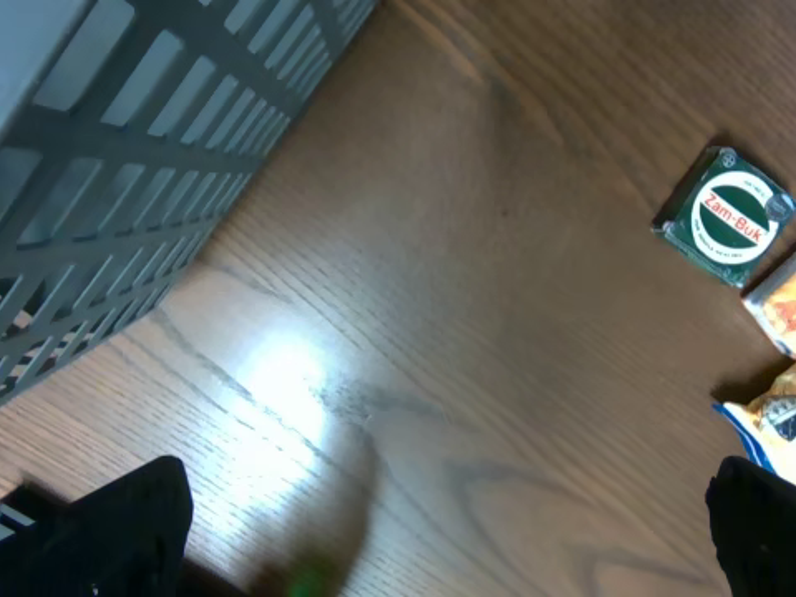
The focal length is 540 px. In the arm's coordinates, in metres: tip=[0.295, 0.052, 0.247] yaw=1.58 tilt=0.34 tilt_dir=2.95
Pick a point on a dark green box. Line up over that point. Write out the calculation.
Dark green box: at (727, 214)
Spot straight below the gripper: (416, 303)
Gap right in the image ≈ 0.189 m
Gap up in the image ≈ 0.058 m
Image right, in the arm's axes = (cos(yaw), sin(yaw)) = (cos(1.58), sin(1.58)) = (-0.009, 1.000)
Image up, in the arm's axes = (-sin(yaw), cos(yaw)) = (-1.000, -0.009)
Move = gap right · image right + gap up · image up = 0.189 · (-0.009, 1.000) + 0.058 · (-1.000, -0.009) = (-0.060, 0.188) m
Goal = tip + move = (0.295, 0.052) + (-0.060, 0.188) = (0.235, 0.240) m
Distance to move = √((-0.060)² + 0.188²) = 0.197 m
Already lined up (within 0.02 m)? 0.197 ≥ 0.02, so no
